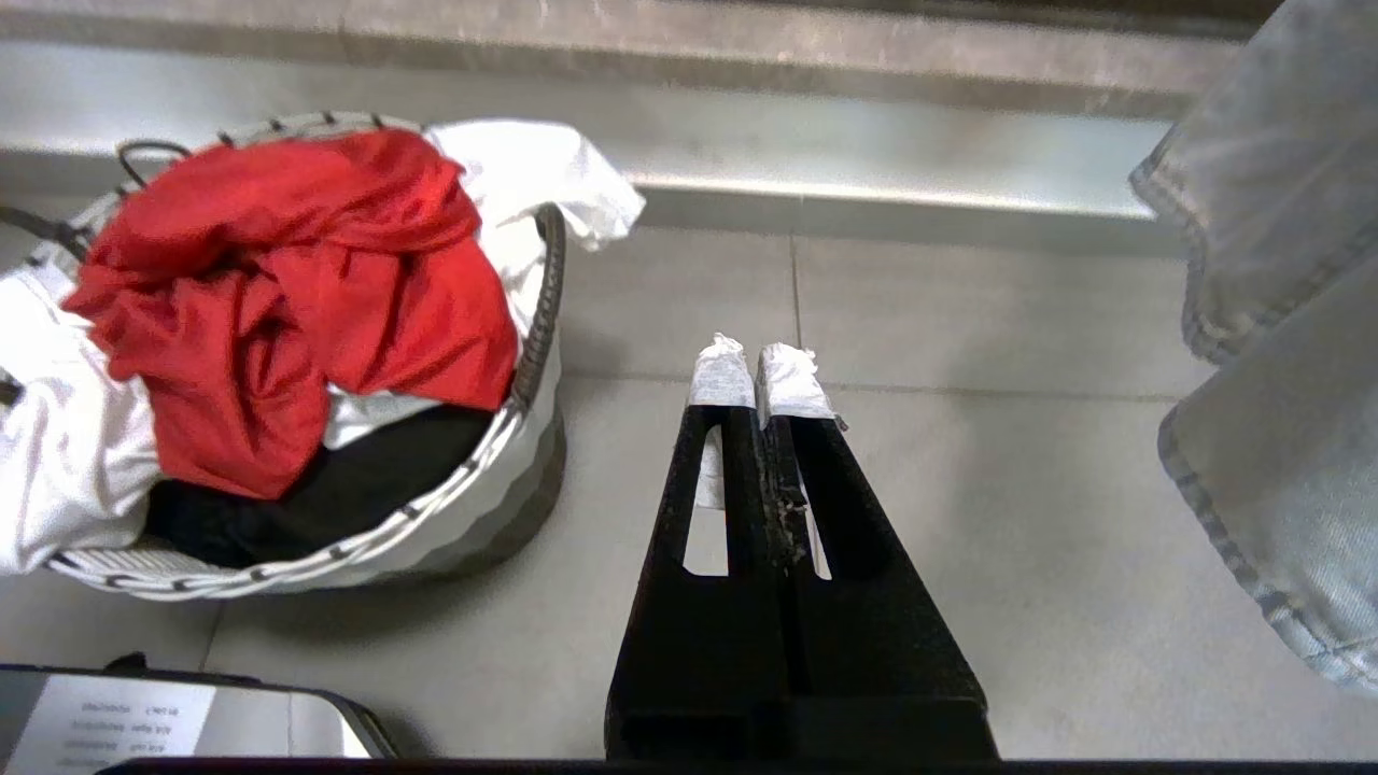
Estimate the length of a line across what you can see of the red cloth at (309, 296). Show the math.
True size ~ 20.4 cm
Endpoints: (113, 376), (476, 229)
Size in pixels = sqrt((476 - 113)**2 + (376 - 229)**2) = 392 px
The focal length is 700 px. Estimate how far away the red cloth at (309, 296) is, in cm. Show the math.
Depth = focal length * true size / size in pixels = 700 * 20.4 / 392 = 36.4 cm
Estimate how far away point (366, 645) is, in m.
0.66
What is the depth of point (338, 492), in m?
0.42
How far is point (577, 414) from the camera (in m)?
0.80
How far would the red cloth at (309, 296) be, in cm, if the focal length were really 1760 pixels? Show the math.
Depth = focal length * true size / size in pixels = 1760 * 20.4 / 392 = 91.6 cm
